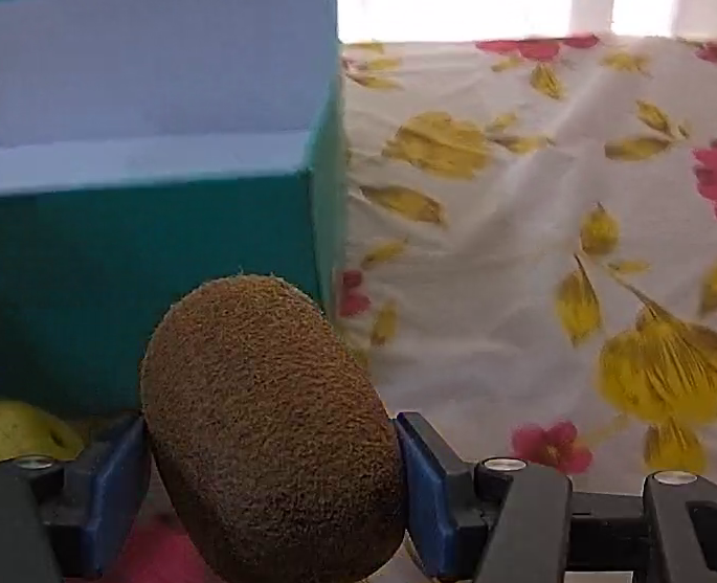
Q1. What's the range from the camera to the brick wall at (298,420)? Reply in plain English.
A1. I can't tell, because I don't see any brick wall.

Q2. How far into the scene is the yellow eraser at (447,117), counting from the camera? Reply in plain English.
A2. No yellow eraser in view, so I can't say.

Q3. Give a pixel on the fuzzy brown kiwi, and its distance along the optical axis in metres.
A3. (269,439), 0.118 m

